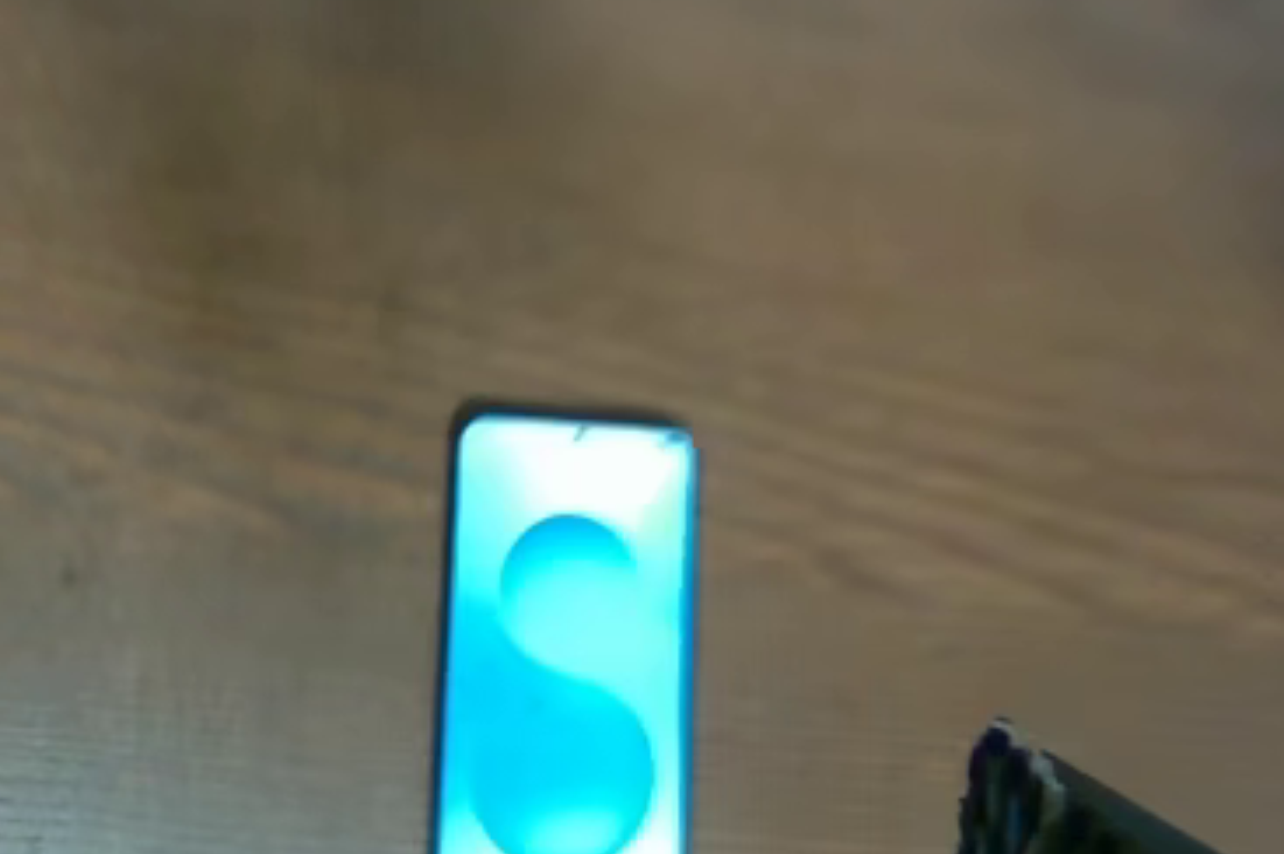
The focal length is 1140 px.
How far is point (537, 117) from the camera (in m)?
0.363
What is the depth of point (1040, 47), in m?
0.415
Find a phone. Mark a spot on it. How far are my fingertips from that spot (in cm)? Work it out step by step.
Where the fingertips would meet: pixel (466, 810), depth ~ 9.5 cm
Phone: pixel (565, 645), depth ~ 33.4 cm
Ahead = object depth - fingertip depth = 33.4 - 9.5 = 23.9 cm
Right of the fingertips ~ 2.7 cm
Down from the fingertips ~ 3.6 cm
Straight-line distance = sqrt(ahead**2 + right**2 + down**2) = sqrt(23.9**2 + 2.7**2 + 3.6**2) = 24.3 cm
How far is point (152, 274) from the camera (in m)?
0.328
